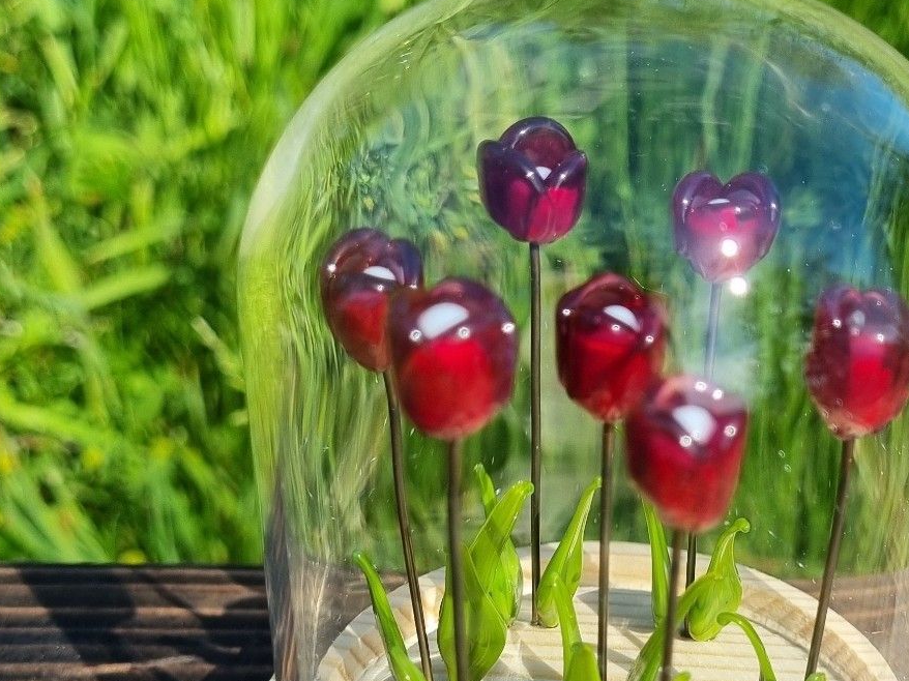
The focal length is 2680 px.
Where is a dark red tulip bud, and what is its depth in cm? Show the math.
Position in the image: (450, 355)
Opposite edges: (444, 278), (459, 436)
Span in pixels = sqrt((459 - 444)^2 + (436 - 278)^2) = 159 px
Real span ≈ 1.8 cm
Distance = focal length * real span / span in pixels = 2680 * 1.8 / 159 = 30.3 cm
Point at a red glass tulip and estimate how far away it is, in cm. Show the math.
Position in the image: (686, 450)
Opposite edges: (684, 374), (688, 529)
Span in pixels = sqrt((688 - 684)^2 + (529 - 374)^2) = 155 px
Real span ≈ 1.7 cm
Distance = focal length * real span / span in pixels = 2680 * 1.7 / 155 = 29.4 cm
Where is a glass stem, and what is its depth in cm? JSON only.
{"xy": [461, 653], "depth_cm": 31.9}
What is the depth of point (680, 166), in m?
0.37
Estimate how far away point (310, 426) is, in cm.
37.2
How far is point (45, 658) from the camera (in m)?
0.39
